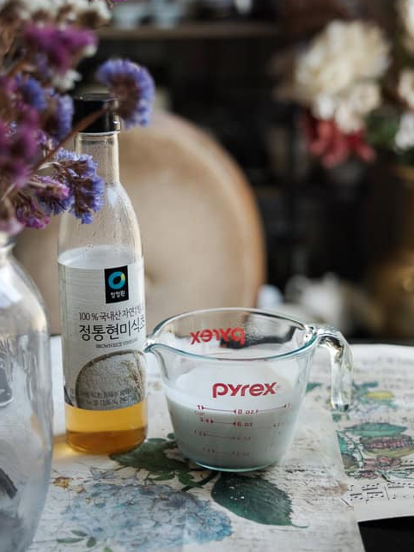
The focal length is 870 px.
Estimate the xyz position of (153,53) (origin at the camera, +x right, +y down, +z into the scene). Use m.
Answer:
(-0.17, -0.72, 2.80)

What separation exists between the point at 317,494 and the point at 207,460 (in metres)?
0.09

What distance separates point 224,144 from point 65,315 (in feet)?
6.55

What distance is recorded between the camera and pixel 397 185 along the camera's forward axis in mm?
2364

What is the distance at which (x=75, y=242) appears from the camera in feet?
2.37

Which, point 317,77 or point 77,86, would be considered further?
point 77,86

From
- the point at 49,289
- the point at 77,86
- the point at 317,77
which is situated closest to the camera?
the point at 49,289

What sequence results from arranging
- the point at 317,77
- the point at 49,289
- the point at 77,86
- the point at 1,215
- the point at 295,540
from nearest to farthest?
1. the point at 1,215
2. the point at 295,540
3. the point at 49,289
4. the point at 317,77
5. the point at 77,86

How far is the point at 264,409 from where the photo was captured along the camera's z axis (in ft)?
2.23

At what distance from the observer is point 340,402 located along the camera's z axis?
0.74 meters

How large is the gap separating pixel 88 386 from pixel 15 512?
0.13 m

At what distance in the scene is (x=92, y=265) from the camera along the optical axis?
69 cm

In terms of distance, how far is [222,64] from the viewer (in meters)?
2.83

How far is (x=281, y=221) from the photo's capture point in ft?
9.64

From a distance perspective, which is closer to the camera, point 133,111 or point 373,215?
point 133,111

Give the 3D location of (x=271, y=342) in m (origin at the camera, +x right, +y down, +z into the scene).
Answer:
(0.06, 0.06, 0.78)

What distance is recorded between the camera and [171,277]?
1.47 meters

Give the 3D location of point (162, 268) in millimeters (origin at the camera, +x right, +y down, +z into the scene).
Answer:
(-74, -13, 1455)

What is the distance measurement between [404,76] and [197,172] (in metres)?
0.42

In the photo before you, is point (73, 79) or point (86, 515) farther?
point (86, 515)

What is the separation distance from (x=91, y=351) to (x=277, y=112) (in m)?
2.18

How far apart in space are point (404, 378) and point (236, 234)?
0.62 meters

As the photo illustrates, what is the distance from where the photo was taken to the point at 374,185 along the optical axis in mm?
2732
